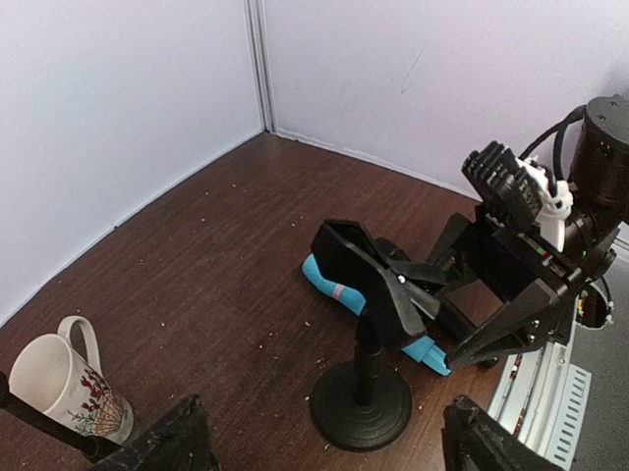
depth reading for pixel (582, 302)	39.9 cm
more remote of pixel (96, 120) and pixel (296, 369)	Pixel (96, 120)
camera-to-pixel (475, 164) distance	16.0 cm
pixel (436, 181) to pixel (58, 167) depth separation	23.3 cm
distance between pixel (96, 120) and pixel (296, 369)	56.7 cm
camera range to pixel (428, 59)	54.0 cm
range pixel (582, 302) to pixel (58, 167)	92.2 cm
